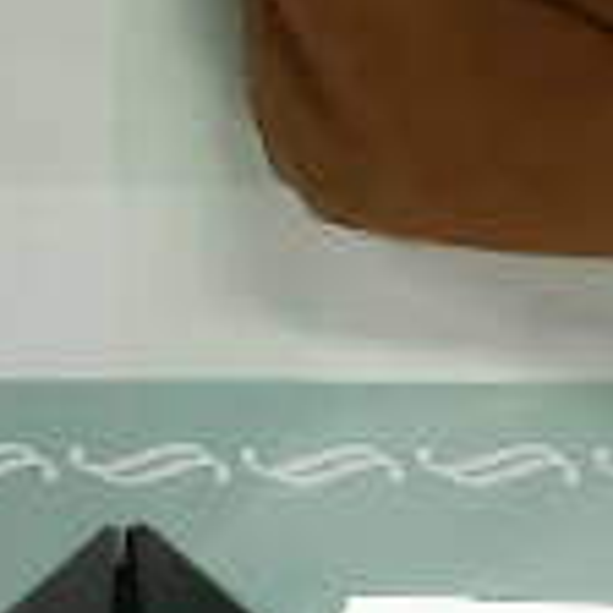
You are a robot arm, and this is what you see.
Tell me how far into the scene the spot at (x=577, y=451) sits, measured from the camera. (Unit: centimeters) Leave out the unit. 29
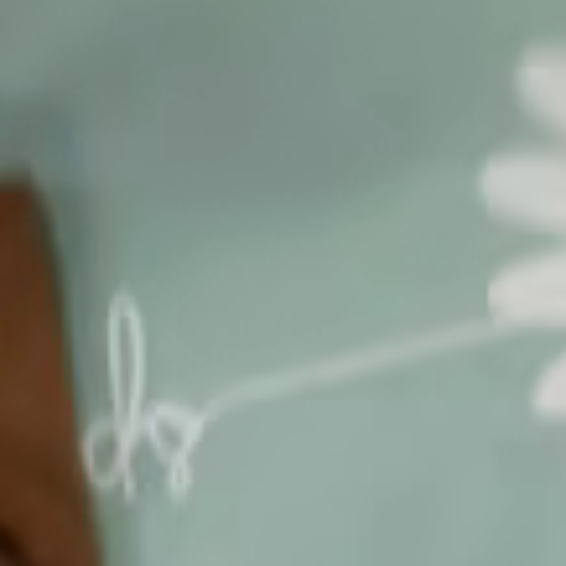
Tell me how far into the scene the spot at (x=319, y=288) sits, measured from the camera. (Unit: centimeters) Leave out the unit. 24
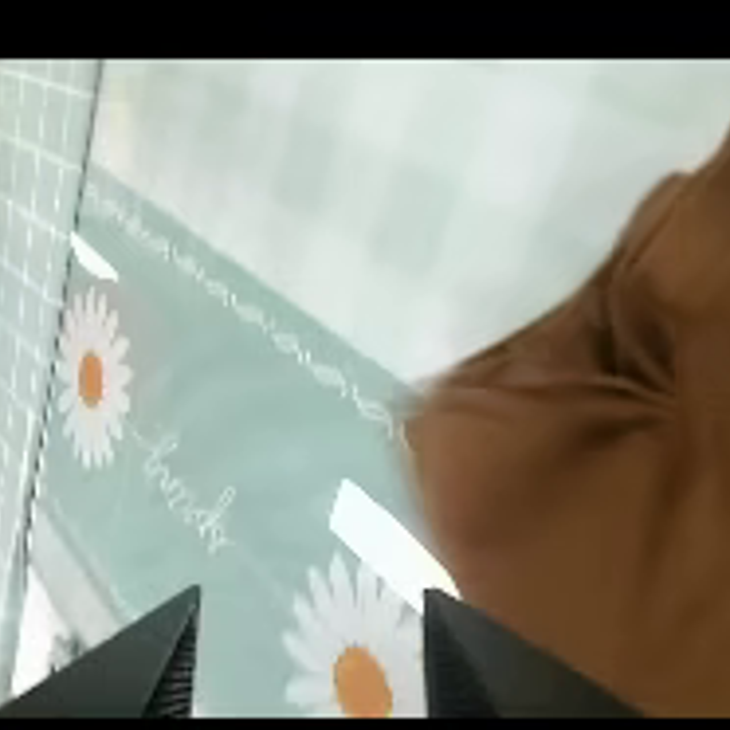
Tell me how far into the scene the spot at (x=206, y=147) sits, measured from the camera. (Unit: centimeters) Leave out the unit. 50
